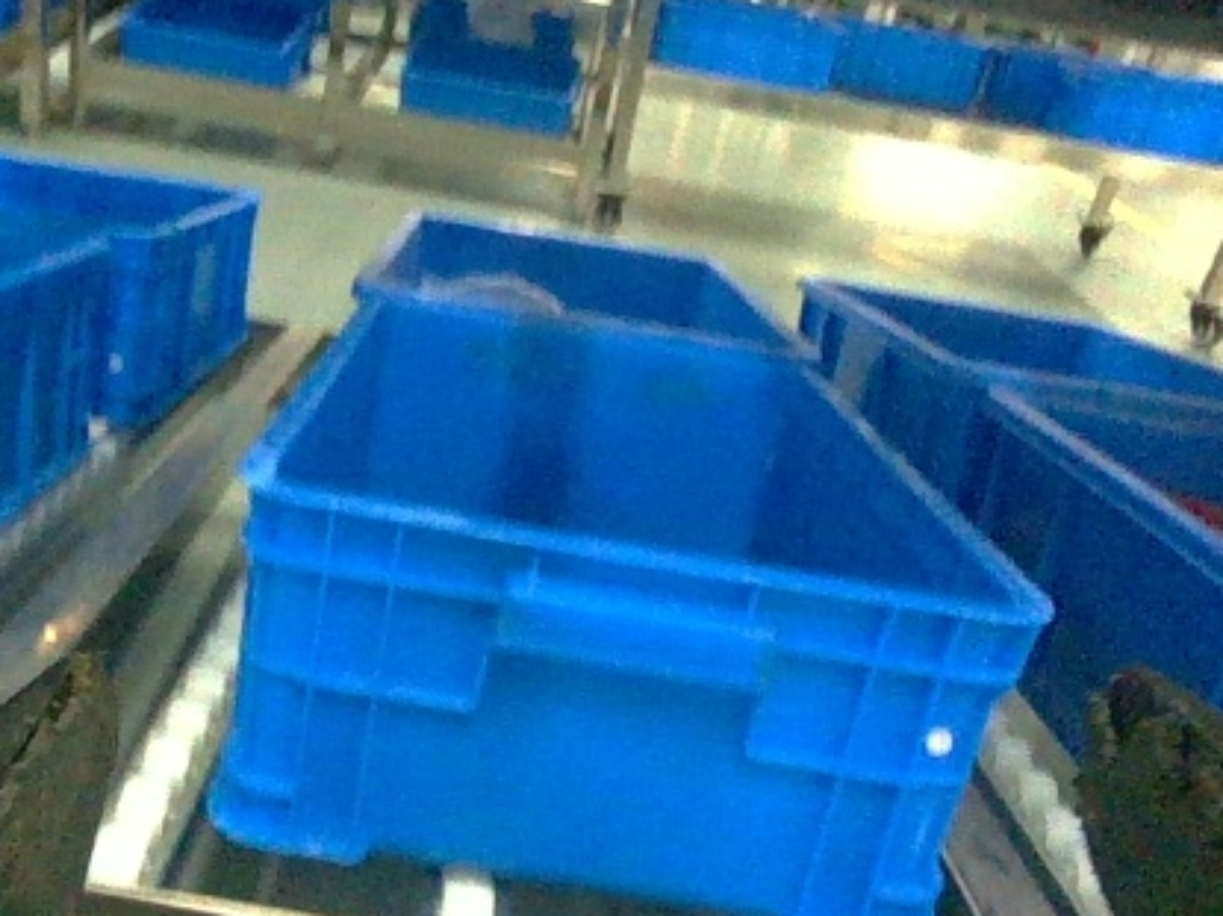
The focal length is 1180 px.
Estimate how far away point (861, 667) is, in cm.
44.4
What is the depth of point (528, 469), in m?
0.886
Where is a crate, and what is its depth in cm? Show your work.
Location: (614, 617)
Edges: (252, 556), (1011, 682)
Apparent size = sqrt((1011 - 252)^2 + (682 - 556)^2) = 769 px
Physical size ≈ 29.2 cm
Depth = focal length * physical size / apparent size = 1180 * 29.2 / 769 = 44.8 cm
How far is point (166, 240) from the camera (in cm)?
93.6
